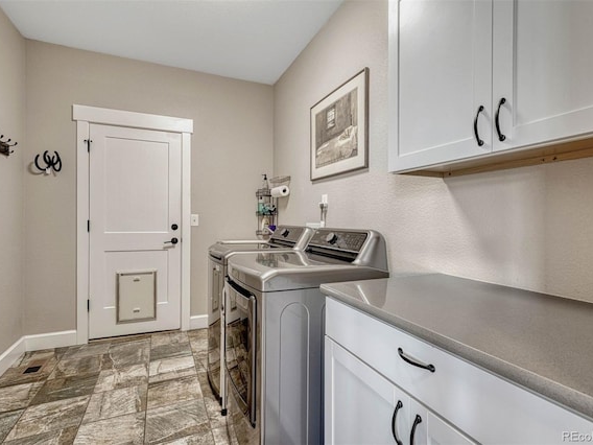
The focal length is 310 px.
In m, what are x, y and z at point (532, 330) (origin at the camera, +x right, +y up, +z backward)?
(0.55, -0.25, -0.72)

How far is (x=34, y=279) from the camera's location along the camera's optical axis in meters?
2.64

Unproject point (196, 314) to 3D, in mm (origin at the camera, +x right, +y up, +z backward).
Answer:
(-1020, -945, -3178)

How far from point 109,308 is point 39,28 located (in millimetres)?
2379

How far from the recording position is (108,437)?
160cm

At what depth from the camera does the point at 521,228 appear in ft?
3.55

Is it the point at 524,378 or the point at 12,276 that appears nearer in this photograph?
the point at 524,378

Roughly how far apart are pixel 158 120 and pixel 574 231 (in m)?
3.15

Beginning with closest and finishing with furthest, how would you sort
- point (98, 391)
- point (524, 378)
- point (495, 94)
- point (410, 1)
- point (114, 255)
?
point (524, 378) → point (495, 94) → point (410, 1) → point (98, 391) → point (114, 255)

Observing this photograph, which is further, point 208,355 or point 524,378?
point 208,355

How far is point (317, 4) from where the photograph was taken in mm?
2141

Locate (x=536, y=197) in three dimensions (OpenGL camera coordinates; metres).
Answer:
(0.80, 0.08, -1.05)

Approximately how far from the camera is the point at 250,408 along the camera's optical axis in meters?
1.35

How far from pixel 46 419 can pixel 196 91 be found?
112 inches

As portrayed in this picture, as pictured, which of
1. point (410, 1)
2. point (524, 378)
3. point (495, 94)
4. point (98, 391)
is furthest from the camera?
point (98, 391)

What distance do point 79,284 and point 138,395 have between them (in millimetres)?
1312

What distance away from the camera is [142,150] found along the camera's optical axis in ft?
9.70

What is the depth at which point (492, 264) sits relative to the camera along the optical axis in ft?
3.86

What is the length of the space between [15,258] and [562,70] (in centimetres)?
340

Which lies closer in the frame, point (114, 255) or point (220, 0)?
point (220, 0)

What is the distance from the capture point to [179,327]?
3.09m

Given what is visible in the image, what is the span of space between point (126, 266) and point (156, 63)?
196 centimetres

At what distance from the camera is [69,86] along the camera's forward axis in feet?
8.91
